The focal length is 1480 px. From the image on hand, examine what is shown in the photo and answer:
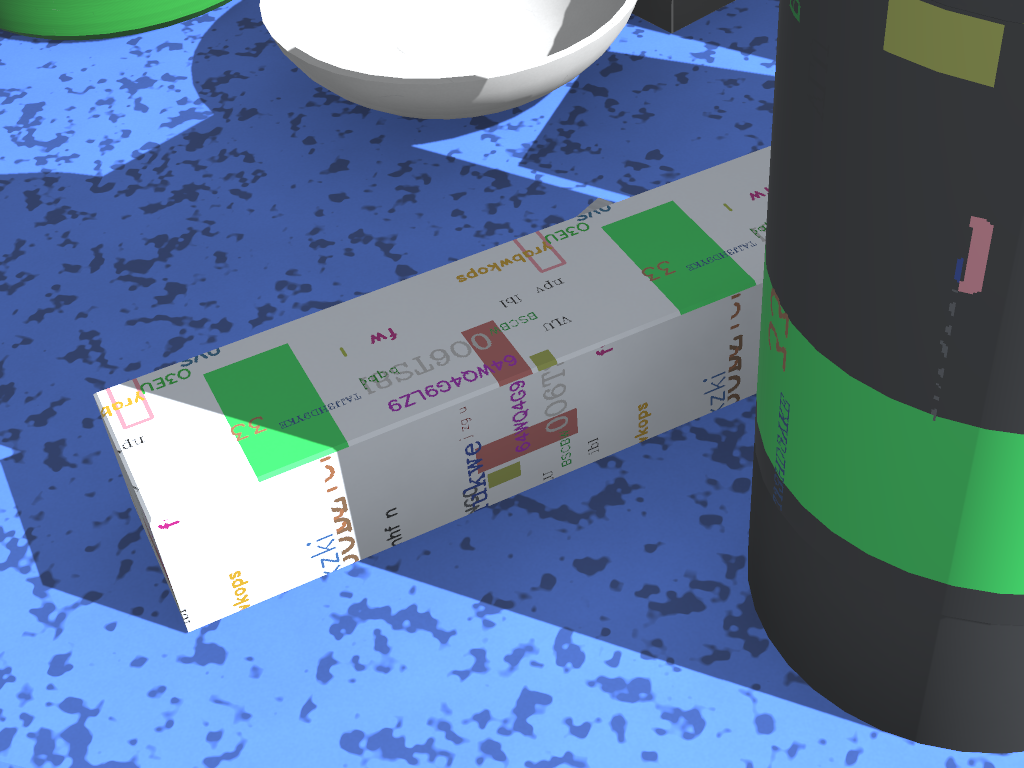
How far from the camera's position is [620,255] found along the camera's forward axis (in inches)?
13.56

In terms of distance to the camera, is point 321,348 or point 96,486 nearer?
point 321,348

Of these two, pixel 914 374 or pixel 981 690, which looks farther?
pixel 981 690

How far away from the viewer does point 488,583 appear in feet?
1.059

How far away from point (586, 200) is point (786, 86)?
0.643ft

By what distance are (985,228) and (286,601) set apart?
17.9 cm

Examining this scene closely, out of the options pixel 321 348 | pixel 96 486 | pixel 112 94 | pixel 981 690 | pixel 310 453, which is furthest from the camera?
pixel 112 94

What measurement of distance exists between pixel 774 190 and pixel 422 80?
0.193 meters

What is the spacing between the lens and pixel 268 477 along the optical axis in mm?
301

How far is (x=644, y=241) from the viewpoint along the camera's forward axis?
13.68 inches

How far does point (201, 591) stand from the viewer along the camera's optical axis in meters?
0.312

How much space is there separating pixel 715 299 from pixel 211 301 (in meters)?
0.144

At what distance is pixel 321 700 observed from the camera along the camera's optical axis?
30.4 centimetres

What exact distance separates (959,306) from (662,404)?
13.5cm

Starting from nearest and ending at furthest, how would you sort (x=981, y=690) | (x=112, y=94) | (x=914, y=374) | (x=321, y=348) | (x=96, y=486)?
(x=914, y=374) < (x=981, y=690) < (x=321, y=348) < (x=96, y=486) < (x=112, y=94)

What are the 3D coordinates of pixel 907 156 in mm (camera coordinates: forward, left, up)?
(205, -55, 31)

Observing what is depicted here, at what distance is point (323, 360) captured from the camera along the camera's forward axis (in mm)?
325

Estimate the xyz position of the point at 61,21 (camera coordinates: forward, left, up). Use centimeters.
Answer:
(50.0, 15.2, 12.2)

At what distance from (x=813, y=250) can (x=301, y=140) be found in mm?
254

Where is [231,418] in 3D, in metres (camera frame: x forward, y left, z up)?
(0.314, 0.059, -0.007)

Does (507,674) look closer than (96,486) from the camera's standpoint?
Yes

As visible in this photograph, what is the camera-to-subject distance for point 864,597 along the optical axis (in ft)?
0.878

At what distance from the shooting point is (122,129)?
466mm
